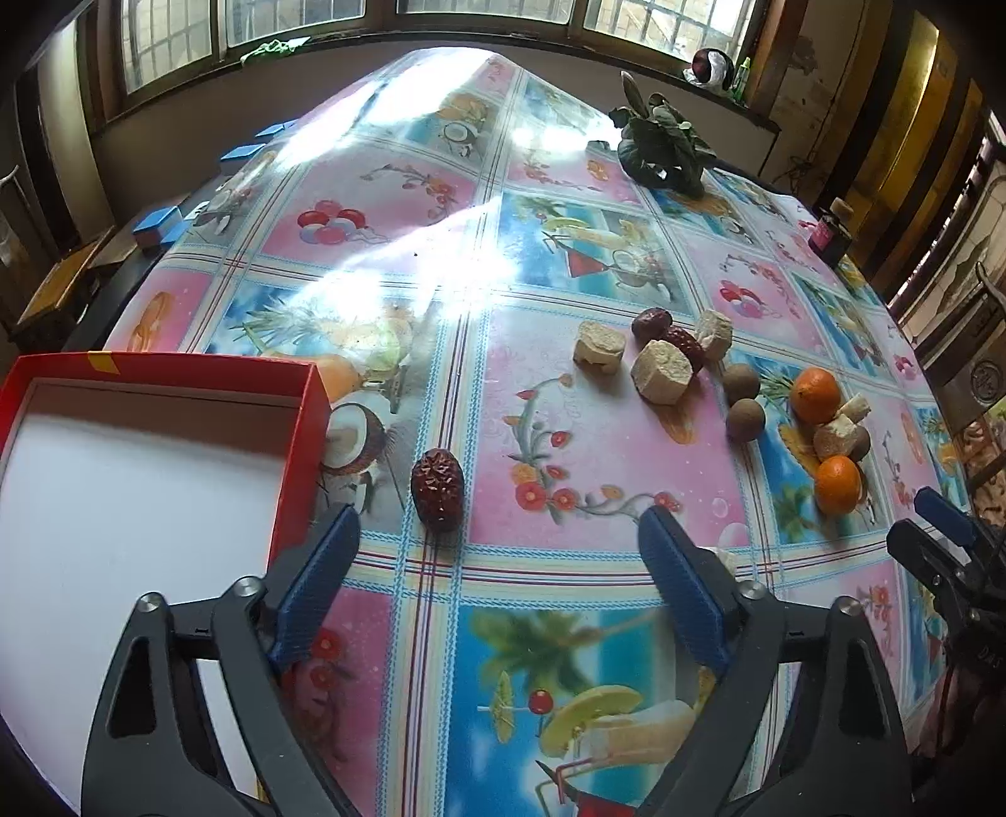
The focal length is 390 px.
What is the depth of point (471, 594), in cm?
12.4
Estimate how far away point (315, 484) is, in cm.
13.2
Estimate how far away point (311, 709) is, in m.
0.090
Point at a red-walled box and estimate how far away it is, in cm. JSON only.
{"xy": [169, 475], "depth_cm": 11.7}
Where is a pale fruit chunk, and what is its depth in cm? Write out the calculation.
Position in the image: (598, 344)
Edge pixels: (577, 338), (622, 356)
Apparent span = sqrt((622 - 577)^2 + (356 - 338)^2) = 48 px
True span: about 2.3 cm
Depth = focal length * true span / apparent span = 390 * 2.3 / 48 = 18.7 cm
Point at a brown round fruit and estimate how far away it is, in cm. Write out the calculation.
Position in the image: (438, 477)
Edge pixels: (437, 449), (437, 532)
Apparent span = 532 - 449 = 83 px
True span: about 3.0 cm
Depth = focal length * true span / apparent span = 390 * 3.0 / 83 = 14.1 cm
